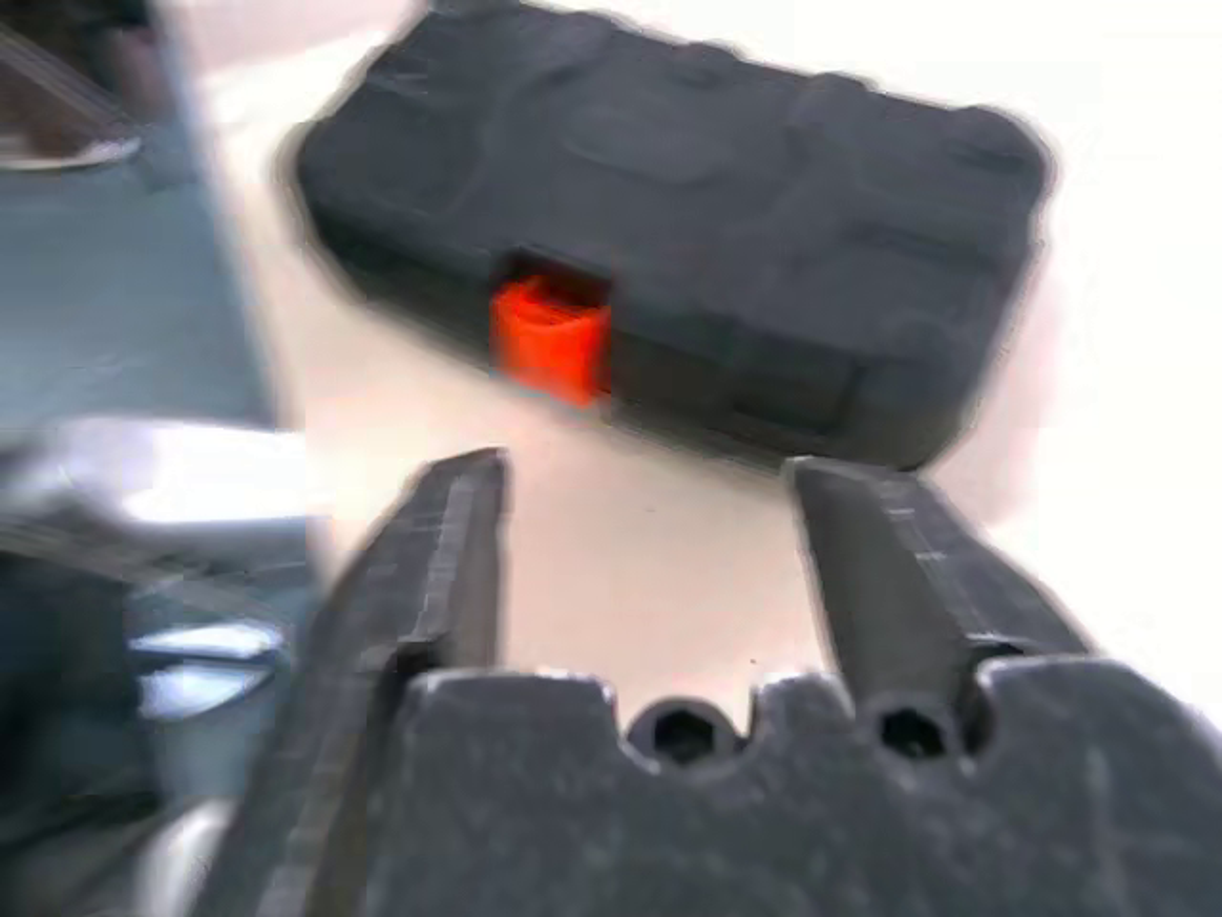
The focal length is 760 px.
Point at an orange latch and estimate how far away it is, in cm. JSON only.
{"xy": [548, 335], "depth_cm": 21.0}
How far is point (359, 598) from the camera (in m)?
0.073
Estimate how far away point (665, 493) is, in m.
0.234
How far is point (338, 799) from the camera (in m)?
0.061
